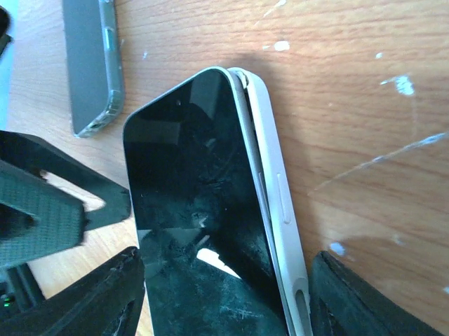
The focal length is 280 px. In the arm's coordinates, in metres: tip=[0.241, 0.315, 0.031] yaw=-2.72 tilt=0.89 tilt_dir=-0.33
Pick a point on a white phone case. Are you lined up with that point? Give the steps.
White phone case: at (277, 190)
Where the gripper would land if it went straight down: (236, 257)
Gap right in the image ≈ 0.014 m
Gap up in the image ≈ 0.024 m
Image right, in the arm's axes = (cos(yaw), sin(yaw)) = (cos(-2.72), sin(-2.72)) = (-0.912, -0.409)
Image up, in the arm's axes = (-sin(yaw), cos(yaw)) = (0.409, -0.912)
Move = gap right × image right + gap up × image up = 0.014 × (-0.912, -0.409) + 0.024 × (0.409, -0.912) = (-0.003, -0.028) m
New position = tip + move = (0.241, 0.315) + (-0.003, -0.028) = (0.238, 0.287) m
Distance to move = √((-0.003)² + (-0.028)²) = 0.028 m
Lined up (within 0.02 m)? 0.028 ≥ 0.02, so no
